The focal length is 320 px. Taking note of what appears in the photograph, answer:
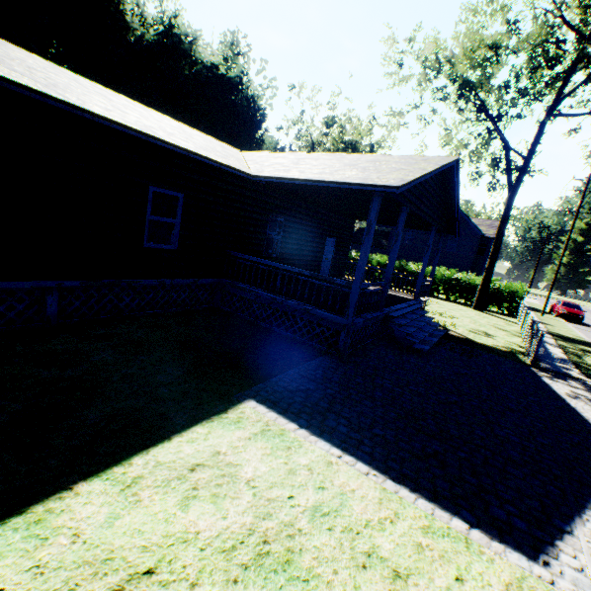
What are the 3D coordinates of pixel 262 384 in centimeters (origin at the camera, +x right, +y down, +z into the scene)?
(-66, 178, 632)

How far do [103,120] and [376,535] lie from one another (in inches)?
304

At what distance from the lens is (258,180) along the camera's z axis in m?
9.23

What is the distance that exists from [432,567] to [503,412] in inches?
203

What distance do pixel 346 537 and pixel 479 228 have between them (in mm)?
40761

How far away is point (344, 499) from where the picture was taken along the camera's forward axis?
12.8 ft

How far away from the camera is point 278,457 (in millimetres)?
4408

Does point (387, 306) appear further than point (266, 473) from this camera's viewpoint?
Yes

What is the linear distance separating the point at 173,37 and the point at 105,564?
145ft

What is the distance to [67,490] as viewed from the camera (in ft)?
10.8

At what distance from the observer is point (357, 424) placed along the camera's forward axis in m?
5.58

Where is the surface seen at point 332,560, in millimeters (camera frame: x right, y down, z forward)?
(364, 2607, 3131)

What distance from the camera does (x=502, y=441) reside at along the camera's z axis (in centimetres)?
597

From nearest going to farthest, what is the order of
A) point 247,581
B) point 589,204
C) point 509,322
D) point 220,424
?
point 247,581, point 220,424, point 509,322, point 589,204

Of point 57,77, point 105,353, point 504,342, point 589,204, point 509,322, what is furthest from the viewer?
point 589,204

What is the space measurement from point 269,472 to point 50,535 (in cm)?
225

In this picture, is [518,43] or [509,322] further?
[509,322]

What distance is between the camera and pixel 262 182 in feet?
31.8

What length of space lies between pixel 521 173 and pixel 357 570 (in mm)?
25706

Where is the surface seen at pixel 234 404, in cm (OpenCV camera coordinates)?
(-105, 188, 546)

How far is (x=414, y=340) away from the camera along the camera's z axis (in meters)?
10.5

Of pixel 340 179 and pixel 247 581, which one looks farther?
pixel 340 179

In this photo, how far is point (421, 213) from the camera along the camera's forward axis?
449 inches
